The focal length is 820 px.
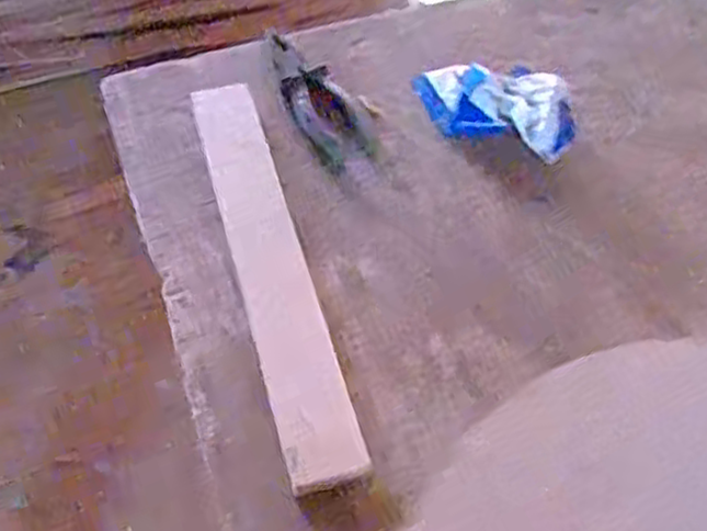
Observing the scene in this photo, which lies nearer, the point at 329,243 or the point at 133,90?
the point at 329,243

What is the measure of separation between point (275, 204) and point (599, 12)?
0.383 meters

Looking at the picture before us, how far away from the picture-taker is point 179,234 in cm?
66.4

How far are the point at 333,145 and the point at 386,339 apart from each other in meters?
0.193

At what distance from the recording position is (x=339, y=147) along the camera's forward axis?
71.1cm

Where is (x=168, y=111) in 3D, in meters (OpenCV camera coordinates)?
(-0.164, -0.136, 0.736)

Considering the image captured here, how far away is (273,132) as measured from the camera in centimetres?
72.2

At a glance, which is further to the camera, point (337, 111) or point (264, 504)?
point (337, 111)

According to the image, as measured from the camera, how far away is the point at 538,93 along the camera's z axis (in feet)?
2.223

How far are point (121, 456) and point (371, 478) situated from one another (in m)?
0.162

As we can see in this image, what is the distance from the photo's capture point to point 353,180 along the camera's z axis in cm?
69.4

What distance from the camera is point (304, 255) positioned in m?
0.659

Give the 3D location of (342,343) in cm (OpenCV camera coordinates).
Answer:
(-0.8, 5.8, 61.1)

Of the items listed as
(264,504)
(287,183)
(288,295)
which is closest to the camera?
(264,504)

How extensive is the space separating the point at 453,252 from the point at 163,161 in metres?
0.262

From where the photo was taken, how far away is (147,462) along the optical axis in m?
0.544

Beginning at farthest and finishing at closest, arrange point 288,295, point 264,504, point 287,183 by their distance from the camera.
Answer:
point 287,183 > point 288,295 > point 264,504

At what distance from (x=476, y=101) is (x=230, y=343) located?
29.6 cm

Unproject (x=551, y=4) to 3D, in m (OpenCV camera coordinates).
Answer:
(0.192, -0.252, 0.792)

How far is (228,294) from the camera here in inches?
24.30

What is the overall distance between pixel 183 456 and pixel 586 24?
554 millimetres

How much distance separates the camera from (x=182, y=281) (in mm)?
626

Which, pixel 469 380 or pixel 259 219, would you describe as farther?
pixel 259 219
